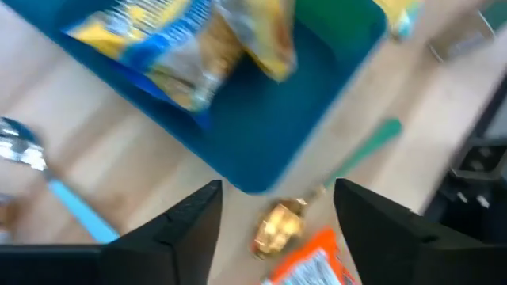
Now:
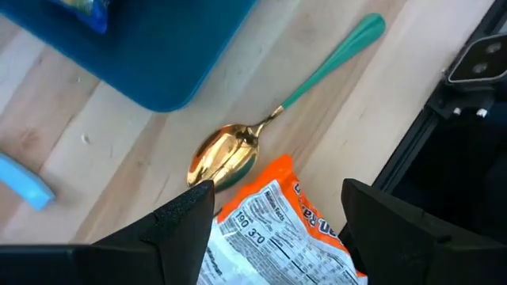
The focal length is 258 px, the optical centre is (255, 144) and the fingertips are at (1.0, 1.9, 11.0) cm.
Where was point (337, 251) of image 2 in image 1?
out of view
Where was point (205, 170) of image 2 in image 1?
[268, 235]
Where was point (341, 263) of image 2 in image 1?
out of view
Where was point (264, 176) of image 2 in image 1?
[311, 243]
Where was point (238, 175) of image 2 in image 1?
[290, 240]
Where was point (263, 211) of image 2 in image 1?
[312, 277]
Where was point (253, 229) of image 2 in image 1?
out of view
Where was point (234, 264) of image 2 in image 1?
out of view
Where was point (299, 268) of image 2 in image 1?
out of view
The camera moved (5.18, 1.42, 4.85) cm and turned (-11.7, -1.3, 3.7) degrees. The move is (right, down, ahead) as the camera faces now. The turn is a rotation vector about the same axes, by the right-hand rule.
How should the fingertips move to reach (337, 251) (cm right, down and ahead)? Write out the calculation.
In image 1: out of view, so can't triangulate
Depth by eye: about 17.6 cm
Right of the camera = (x - centre x) * depth / focal length = (337 - 255) * 17.6 / 258 = 5.6 cm
Down from the camera = (y - centre y) * depth / focal length = (251 - 144) * 17.6 / 258 = 7.3 cm
From the fingertips = (right, down, depth) - fingertips = (5.6, 7.3, 17.6) - (1.0, 1.9, 11.0) = (4.6, 5.4, 6.6) cm
Would closing now pinch that exact spot? no
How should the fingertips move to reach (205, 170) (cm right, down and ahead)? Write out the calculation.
In image 1: (268, 235)
Lens distortion: small
Without the rotation = (268, 235) rotated by (11.7, 1.3, -3.7) degrees = (277, 178)
Parallax in x = 277 - 205 = 72 px
Pixels from centre = 277 - 255 = 22 px
Depth = (focal length * move right - pixels from centre * move ahead) / parallax = (258 * 5.18 - 22 * 4.85) / 72 = (1336.44 - 106.7) / 72 = 1229.74 / 72 = 17.1 cm
Right of the camera = (x - centre x) * depth / focal length = (205 - 255) * 17.1 / 258 = -3.3 cm
Down from the camera = (y - centre y) * depth / focal length = (170 - 144) * 17.1 / 258 = 1.7 cm
From the fingertips = (right, down, depth) - fingertips = (-3.3, 1.7, 17.1) - (1.0, 1.9, 11.0) = (-4.3, -0.2, 6.1) cm
Would closing now pinch that exact spot? no
